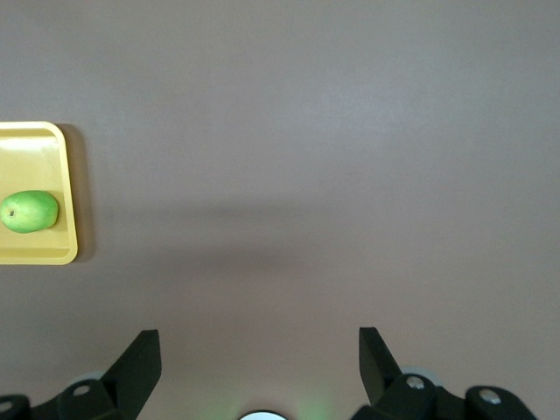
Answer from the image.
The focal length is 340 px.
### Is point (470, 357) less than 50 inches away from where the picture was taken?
Yes

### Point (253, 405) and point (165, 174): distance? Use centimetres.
49.9 centimetres

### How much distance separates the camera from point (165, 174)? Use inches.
24.4 inches

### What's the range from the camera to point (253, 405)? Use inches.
27.4 inches

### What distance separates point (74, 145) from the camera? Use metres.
0.622 metres

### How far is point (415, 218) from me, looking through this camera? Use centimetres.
60.3 centimetres

